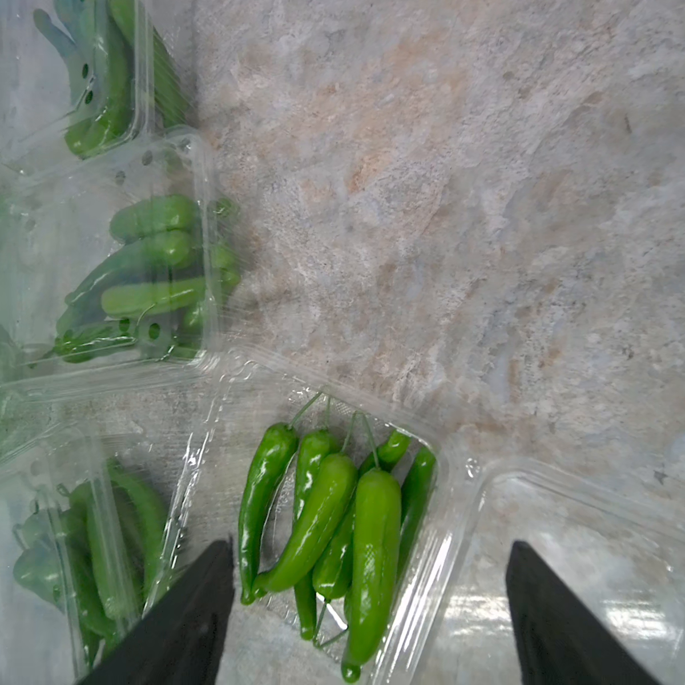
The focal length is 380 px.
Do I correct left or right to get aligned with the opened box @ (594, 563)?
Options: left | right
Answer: right
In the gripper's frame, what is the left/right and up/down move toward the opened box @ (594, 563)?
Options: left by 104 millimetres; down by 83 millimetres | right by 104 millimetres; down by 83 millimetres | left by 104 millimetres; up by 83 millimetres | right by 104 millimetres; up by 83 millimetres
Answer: right by 104 millimetres; down by 83 millimetres
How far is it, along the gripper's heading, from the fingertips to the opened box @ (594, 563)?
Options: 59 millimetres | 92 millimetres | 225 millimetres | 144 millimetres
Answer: 59 millimetres
